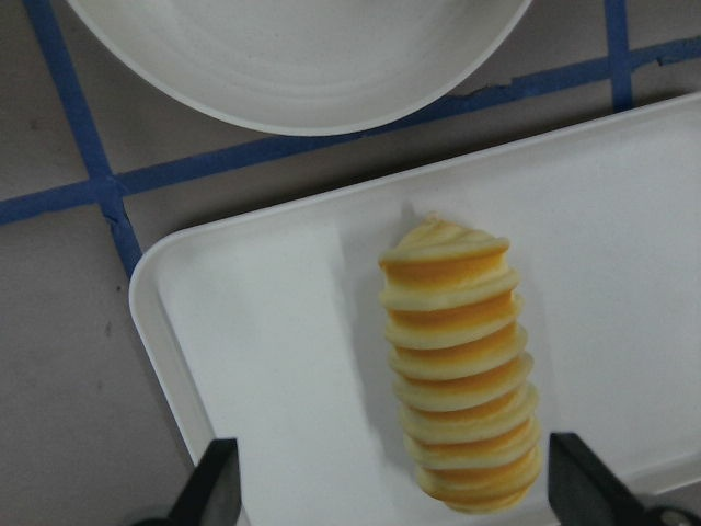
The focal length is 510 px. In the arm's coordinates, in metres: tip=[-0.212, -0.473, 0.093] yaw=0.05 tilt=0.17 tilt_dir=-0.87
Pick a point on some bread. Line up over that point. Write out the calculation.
Bread: pixel (460, 362)
Spot straight below the gripper: (356, 330)
Offset right in the image ≈ 0.039 m
Offset up in the image ≈ 0.002 m
Image right, in the arm's axes = (cos(yaw), sin(yaw)) = (cos(0.05), sin(0.05)) = (0.999, 0.050)
Image up, in the arm's axes = (-sin(yaw), cos(yaw)) = (-0.050, 0.999)
Move = offset right × image right + offset up × image up = 0.039 × (0.999, 0.050) + 0.002 × (-0.050, 0.999) = (0.039, 0.004) m
Goal = tip + move = (-0.212, -0.473) + (0.039, 0.004) = (-0.173, -0.469) m
Length of the move = √(0.039² + 0.004²) = 0.039 m
Lined up before moving (within 0.02 m)? 0.039 ≥ 0.02, so no
